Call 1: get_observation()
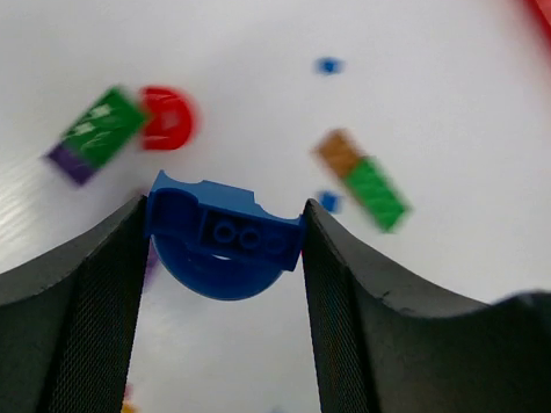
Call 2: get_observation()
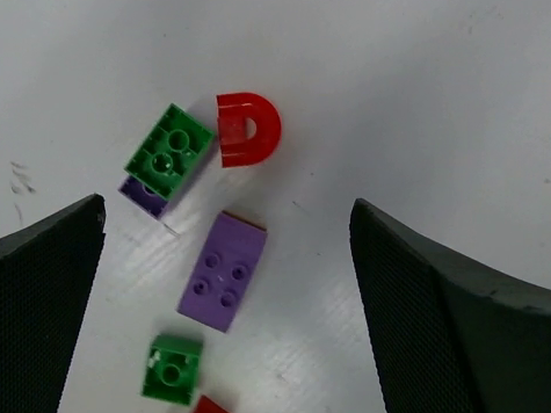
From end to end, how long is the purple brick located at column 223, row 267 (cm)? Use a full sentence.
Judging from the image, the purple brick located at column 223, row 267 is about 6.1 cm long.
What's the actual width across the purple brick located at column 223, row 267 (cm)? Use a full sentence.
The physical width of the purple brick located at column 223, row 267 comes out to 3.1 cm.
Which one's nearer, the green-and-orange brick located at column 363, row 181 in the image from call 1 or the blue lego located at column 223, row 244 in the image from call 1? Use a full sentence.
Of the green-and-orange brick located at column 363, row 181 in the image from call 1 and the blue lego located at column 223, row 244 in the image from call 1, nearest the camera position is the blue lego.
